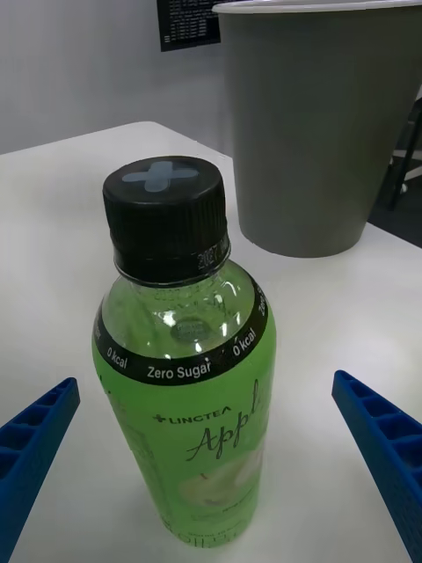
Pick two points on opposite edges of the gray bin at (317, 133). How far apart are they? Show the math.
Real span ≈ 15.9 cm
Edge pixels: (233, 128), (402, 128)
Span in the image = 402 - 233 = 169 px
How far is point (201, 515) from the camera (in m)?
0.155
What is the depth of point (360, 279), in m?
0.365
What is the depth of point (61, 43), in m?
1.351
